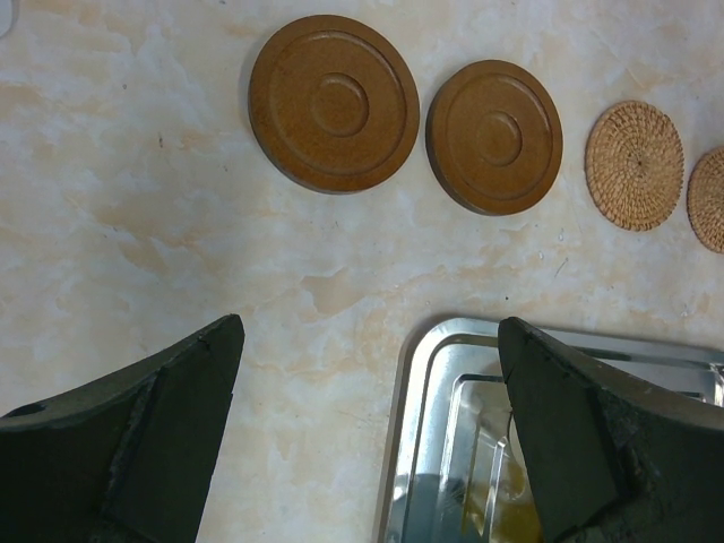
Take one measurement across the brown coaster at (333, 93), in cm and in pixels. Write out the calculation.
True span ~ 10.8 cm
Edge pixels: (249, 103), (417, 103)
Span in the image = 417 - 249 = 168 px
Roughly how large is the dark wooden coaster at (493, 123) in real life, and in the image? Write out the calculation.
True span ~ 10.8 cm
Edge pixels: (494, 60), (494, 214)
Span in the image = 214 - 60 = 154 px
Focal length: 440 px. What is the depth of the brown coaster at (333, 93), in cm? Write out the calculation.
Depth = focal length * true span / span in the image = 440 * 10.8 / 168 = 28.3 cm
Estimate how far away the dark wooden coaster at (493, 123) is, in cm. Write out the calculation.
Depth = focal length * true span / span in the image = 440 * 10.8 / 154 = 30.9 cm
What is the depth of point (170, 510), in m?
0.098
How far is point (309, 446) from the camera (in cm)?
28.5
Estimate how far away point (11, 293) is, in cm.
23.1
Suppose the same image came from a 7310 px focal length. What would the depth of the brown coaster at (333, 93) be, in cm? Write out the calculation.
Depth = focal length * true span / span in the image = 7310 * 10.8 / 168 = 469.9 cm
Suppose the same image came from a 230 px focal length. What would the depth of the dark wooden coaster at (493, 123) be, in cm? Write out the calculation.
Depth = focal length * true span / span in the image = 230 * 10.8 / 154 = 16.1 cm
